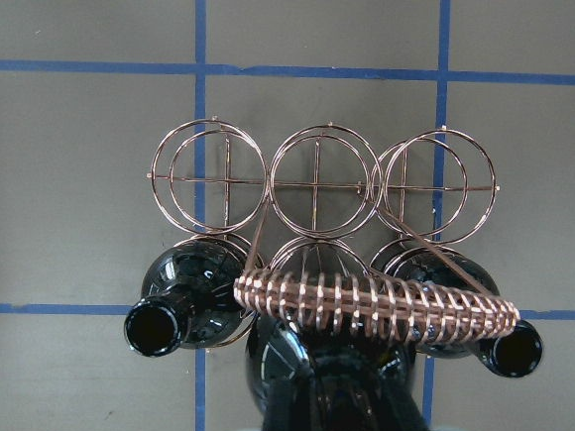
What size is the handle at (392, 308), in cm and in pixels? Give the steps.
Physical size ≈ 9.4 cm
Edge pixels: (234, 284), (514, 327)
Size in pixels = √((514 - 234)² + (327 - 284)²) = 283 px
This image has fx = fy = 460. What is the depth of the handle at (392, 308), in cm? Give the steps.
Distance = focal length · physical size / size in pixels = 460 · 9.4 / 283 = 15.3 cm
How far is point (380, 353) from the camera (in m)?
0.171
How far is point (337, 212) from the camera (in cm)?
46.1
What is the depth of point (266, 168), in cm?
43.4
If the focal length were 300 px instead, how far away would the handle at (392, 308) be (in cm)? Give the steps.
Distance = focal length · physical size / size in pixels = 300 · 9.4 / 283 = 10.0 cm
